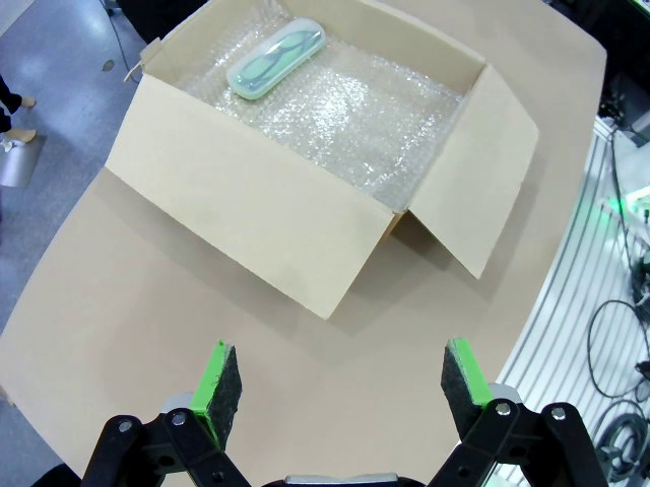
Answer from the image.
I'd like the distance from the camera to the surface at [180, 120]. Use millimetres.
I'd say 367 mm.
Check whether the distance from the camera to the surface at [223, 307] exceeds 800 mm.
no
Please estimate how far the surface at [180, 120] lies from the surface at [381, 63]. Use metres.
That's roughly 0.297 m.
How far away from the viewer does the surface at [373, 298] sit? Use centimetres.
That's 41.8 cm.
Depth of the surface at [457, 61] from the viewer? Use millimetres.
Roughly 417 mm from the viewpoint.
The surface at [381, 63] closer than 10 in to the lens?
no
